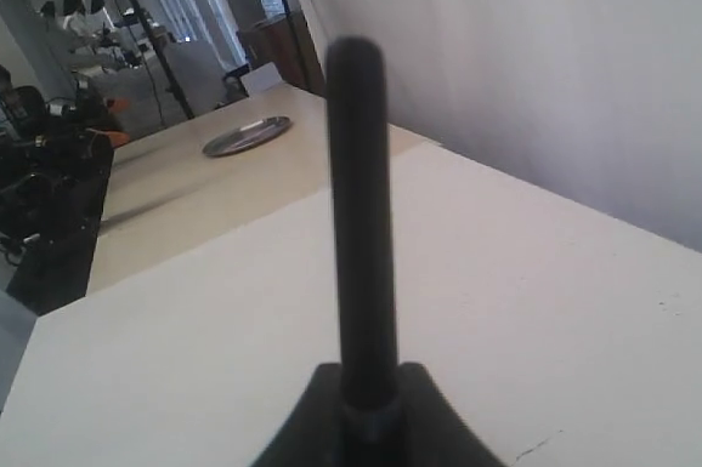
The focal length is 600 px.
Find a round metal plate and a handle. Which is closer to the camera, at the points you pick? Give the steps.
Round metal plate: pixel (248, 136), depth ≈ 177.4 cm
Handle: pixel (361, 204), depth ≈ 9.2 cm
Comparison: 9.2 < 177.4
Closer: handle
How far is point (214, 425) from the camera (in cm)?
60.0
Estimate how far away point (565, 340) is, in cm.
54.3
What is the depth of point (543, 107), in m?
0.91
